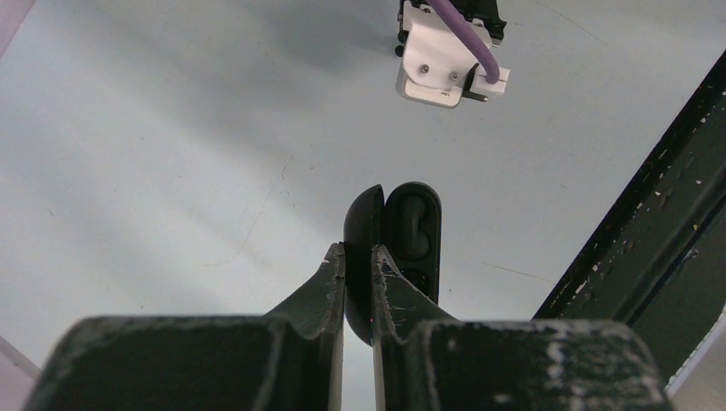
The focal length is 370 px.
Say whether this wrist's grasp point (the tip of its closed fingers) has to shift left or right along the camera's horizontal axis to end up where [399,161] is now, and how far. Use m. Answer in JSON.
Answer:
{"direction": "right", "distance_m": 0.038}

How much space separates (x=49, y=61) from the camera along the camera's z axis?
46.0 centimetres

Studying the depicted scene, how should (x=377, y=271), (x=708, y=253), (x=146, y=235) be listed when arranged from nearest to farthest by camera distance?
1. (x=377, y=271)
2. (x=708, y=253)
3. (x=146, y=235)

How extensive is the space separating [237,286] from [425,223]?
0.330 metres

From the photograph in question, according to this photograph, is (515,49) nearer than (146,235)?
Yes

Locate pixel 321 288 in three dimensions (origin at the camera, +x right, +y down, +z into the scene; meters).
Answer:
(-0.012, 0.022, 0.098)

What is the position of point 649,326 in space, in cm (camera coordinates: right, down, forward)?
(28.1, 11.9, 36.0)

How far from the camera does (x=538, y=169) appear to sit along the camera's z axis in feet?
1.256

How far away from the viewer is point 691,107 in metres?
0.366

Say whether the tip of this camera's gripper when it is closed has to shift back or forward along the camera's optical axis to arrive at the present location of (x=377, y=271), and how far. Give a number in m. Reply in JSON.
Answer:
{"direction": "back", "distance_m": 0.037}

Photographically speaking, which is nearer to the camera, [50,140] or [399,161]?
[399,161]

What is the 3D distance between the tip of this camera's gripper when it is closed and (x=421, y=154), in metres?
0.267

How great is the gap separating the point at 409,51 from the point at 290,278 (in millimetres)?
279

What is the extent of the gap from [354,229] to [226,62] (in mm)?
374

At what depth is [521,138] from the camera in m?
0.385

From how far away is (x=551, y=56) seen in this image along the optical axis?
0.383 metres

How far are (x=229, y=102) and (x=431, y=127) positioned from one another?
23.4 cm

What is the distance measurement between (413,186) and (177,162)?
373mm

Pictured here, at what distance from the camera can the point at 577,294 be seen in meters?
0.373

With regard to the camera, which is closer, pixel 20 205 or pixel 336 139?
pixel 336 139

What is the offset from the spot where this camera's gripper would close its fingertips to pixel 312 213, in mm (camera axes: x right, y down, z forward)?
(-58, -11, 262)

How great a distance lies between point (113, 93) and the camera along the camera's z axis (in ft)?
1.465

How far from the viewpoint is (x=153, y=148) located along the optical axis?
43.8 cm

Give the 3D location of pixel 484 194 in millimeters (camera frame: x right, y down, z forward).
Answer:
(126, -12, 389)

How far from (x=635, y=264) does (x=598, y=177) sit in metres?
0.093

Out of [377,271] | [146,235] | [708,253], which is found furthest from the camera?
[146,235]

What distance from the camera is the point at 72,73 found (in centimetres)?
45.5
